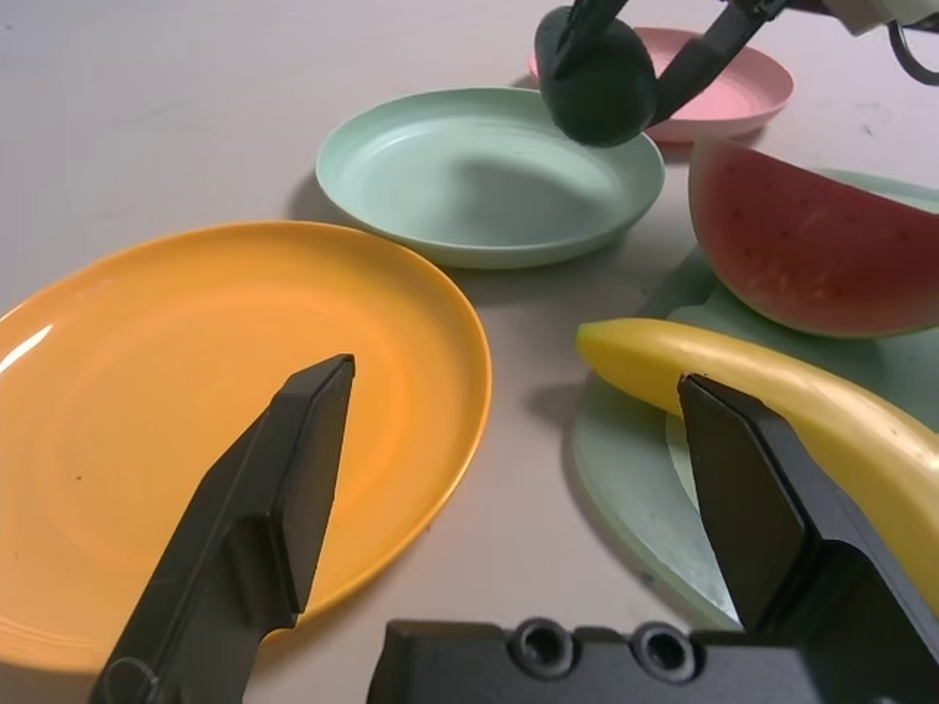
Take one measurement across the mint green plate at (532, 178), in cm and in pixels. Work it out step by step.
Actual span ≈ 19.6 cm
Endpoints: (319, 178), (663, 178)
Span in pixels = 663 - 319 = 344 px
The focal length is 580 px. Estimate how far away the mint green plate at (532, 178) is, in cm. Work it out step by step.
Depth = focal length · actual span / span in pixels = 580 · 19.6 / 344 = 33.0 cm
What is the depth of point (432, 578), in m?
0.186
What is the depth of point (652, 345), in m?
0.213
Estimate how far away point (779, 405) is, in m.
0.194
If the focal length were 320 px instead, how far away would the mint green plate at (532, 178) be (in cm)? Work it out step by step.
Depth = focal length · actual span / span in pixels = 320 · 19.6 / 344 = 18.2 cm
